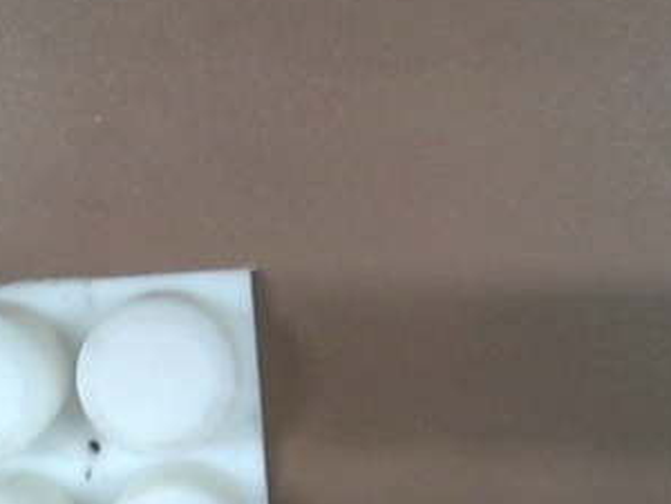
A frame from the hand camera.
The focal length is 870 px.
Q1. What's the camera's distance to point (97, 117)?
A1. 15.9 cm

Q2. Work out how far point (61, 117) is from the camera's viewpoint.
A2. 15.8 cm

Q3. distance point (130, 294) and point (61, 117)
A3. 3.6 cm

